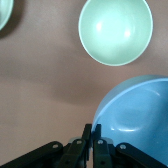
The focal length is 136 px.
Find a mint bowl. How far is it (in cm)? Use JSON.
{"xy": [115, 31], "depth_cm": 28.9}
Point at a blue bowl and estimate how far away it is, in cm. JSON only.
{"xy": [153, 115], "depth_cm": 19.6}
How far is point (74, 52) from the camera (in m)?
0.31
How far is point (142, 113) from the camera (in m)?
0.20
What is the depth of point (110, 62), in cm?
27.1
